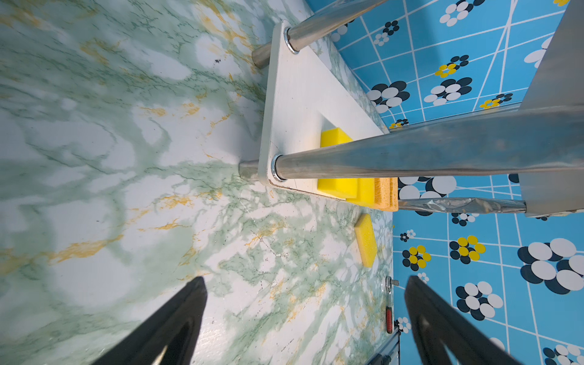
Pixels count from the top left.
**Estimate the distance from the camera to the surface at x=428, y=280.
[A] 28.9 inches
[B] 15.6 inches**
A

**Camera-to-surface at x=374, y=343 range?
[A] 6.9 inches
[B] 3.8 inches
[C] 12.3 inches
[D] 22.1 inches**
D

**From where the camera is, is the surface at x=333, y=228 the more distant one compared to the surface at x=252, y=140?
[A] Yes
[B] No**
A

